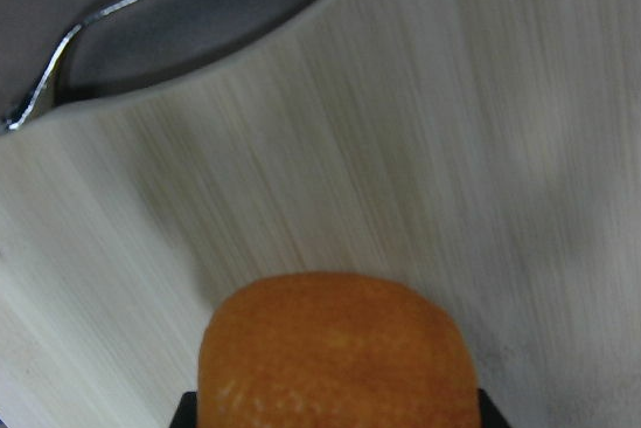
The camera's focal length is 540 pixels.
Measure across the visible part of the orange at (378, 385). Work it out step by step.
Real size: about 6.6 cm
Edge pixels: (199, 385), (476, 385)
Apparent size = 476 - 199 = 277 px
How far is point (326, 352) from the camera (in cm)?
11.8
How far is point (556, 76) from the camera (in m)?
0.14
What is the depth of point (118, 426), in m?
0.20
